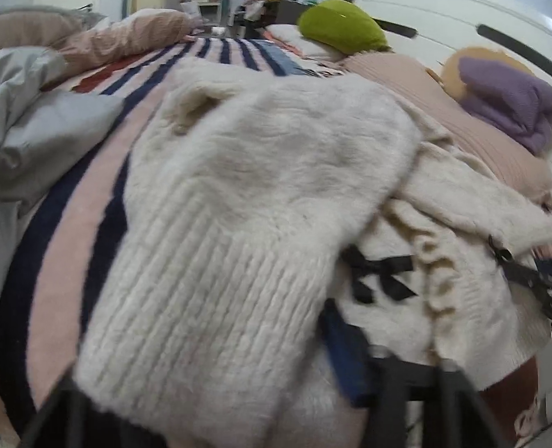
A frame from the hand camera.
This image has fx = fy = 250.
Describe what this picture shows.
A cream knitted garment with dark bows lies on a striped cloth, with cushions around it and dark gripper parts at the bottom edge.

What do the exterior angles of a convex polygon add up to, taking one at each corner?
They always add up to 360 degrees.

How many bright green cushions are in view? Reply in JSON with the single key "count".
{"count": 1}

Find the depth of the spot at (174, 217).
Approx. 8 cm

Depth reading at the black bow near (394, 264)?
Approx. 12 cm

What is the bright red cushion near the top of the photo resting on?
It's green, not red, and rests among other cushions.

